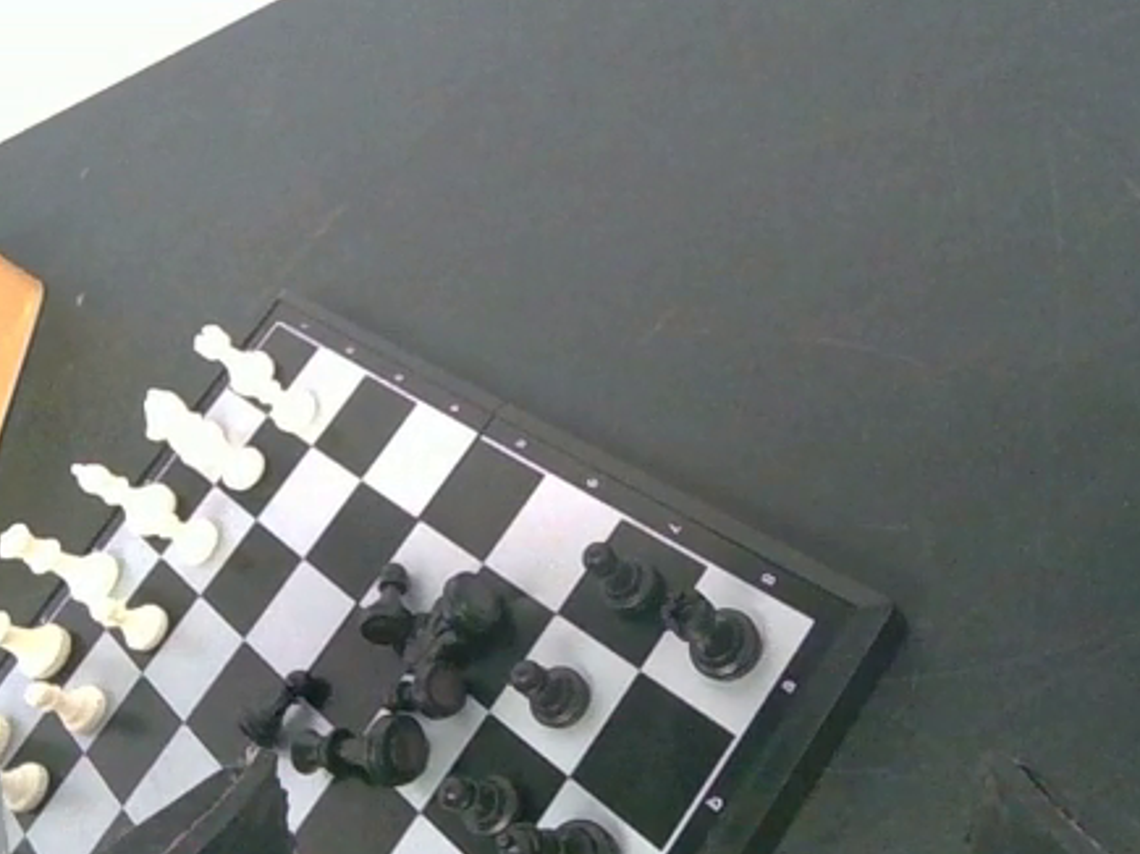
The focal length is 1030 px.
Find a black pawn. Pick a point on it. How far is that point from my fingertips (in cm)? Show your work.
Where the fingertips would meet: pixel (629, 823), depth ≈ 9.6 cm
Black pawn: pixel (554, 692), depth ≈ 25.6 cm
Forward = object depth − fingertip depth = 25.6 − 9.6 = 16.0 cm
Right of the fingertips ≈ -1.4 cm
Down from the fingertips ≈ 2.3 cm
Straight-line distance = √(forward² + right² + down²) = √(16.0² + (-1.4)² + 2.3²) = 16.2 cm
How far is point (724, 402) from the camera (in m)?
0.304
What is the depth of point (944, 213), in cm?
30.0
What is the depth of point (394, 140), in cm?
45.4
